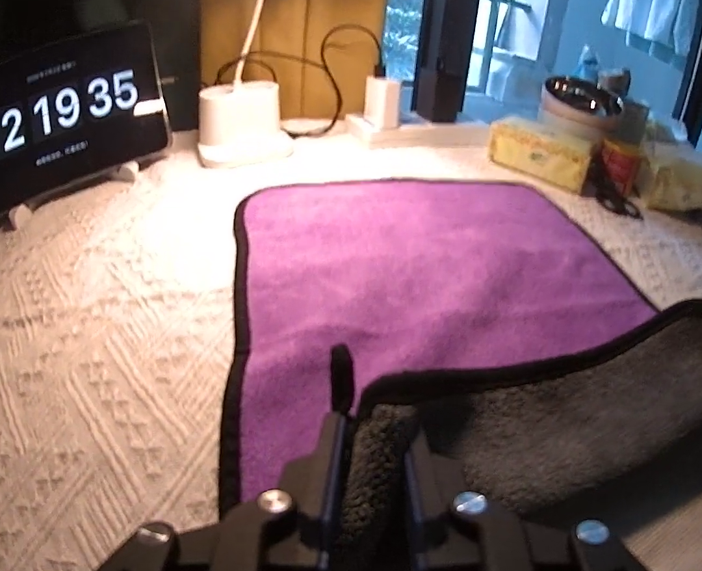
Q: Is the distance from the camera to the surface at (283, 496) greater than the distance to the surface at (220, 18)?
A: No
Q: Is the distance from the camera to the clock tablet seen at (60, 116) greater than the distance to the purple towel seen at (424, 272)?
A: Yes
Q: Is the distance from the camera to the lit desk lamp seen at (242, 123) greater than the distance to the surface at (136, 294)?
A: Yes
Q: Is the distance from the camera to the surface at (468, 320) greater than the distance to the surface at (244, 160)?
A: No
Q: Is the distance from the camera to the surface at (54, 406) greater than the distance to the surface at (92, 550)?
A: Yes
